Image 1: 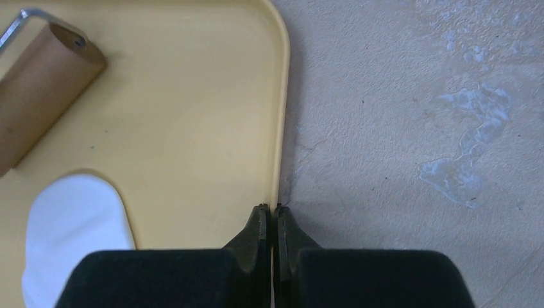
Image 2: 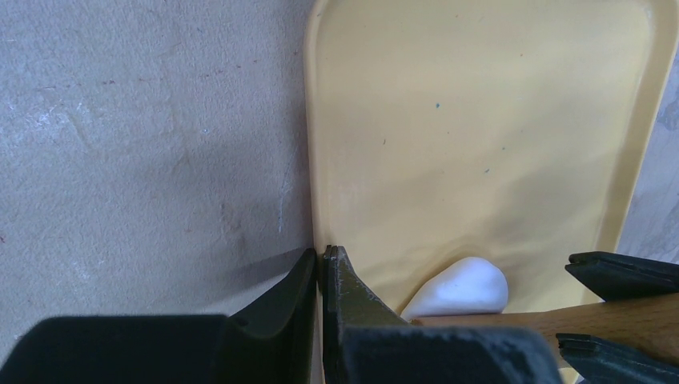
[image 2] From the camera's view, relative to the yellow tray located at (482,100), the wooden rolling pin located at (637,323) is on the right.
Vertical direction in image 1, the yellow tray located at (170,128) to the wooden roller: up.
